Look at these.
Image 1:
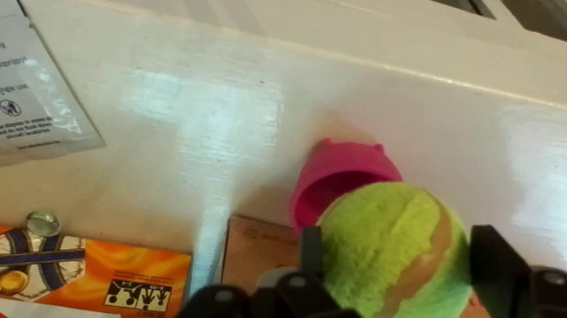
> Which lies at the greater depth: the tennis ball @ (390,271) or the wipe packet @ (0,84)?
The wipe packet
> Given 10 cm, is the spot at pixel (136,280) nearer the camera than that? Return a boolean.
False
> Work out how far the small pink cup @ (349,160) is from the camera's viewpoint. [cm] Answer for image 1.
Approximately 21.2 cm
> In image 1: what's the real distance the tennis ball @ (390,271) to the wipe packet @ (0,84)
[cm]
Approximately 18.8 cm
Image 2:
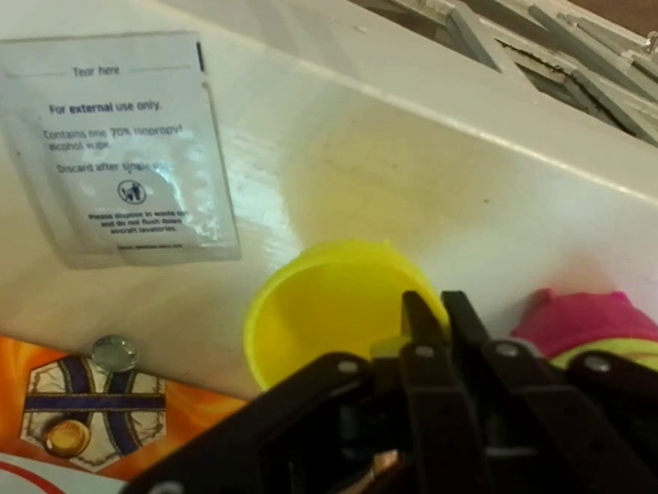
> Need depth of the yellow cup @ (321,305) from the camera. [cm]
Approximately 18.7 cm
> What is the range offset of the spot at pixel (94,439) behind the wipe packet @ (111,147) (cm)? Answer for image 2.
Approximately 3.2 cm
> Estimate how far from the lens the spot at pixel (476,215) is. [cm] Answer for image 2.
Approximately 18.5 cm
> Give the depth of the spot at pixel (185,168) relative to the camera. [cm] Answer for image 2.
Approximately 17.4 cm
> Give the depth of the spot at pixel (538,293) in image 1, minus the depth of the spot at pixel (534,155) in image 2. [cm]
-6.1 cm
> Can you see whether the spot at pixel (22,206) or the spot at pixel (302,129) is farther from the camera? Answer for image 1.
The spot at pixel (22,206)
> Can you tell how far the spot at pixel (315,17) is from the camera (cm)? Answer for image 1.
Approximately 23.2 cm
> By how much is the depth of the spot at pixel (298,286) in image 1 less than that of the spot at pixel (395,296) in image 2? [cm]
6.3 cm
